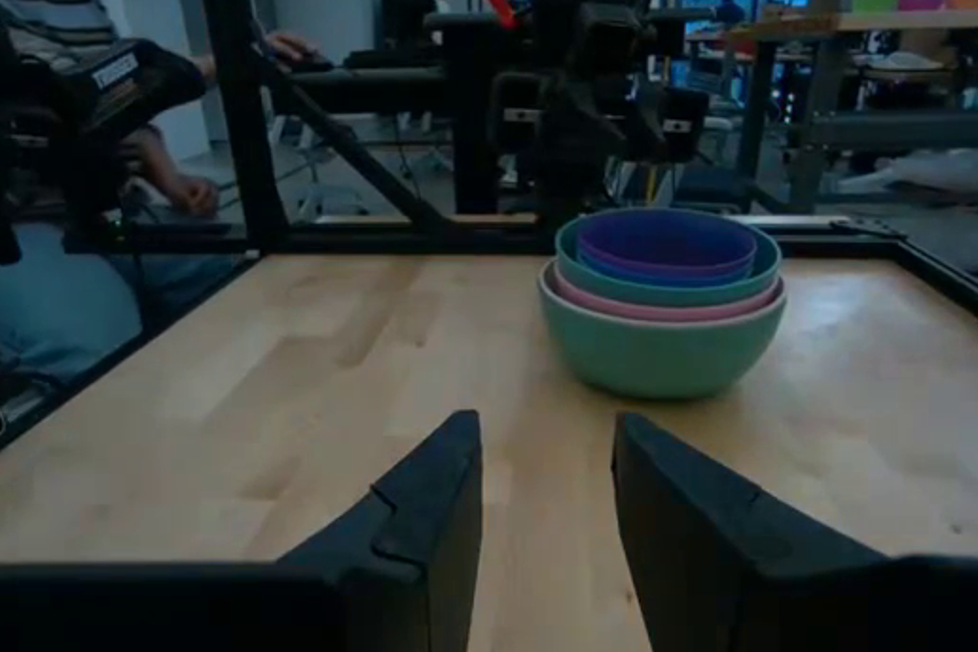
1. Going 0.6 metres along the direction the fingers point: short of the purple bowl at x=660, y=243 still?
no
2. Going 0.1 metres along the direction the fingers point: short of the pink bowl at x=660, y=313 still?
yes
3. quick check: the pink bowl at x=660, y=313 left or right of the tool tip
right
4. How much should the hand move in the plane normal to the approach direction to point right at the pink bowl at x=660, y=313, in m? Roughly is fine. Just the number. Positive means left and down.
-0.10, 0.06
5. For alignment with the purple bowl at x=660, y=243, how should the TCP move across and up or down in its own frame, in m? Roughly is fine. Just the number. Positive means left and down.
-0.13, 0.04
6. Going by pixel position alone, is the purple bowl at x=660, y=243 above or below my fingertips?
above
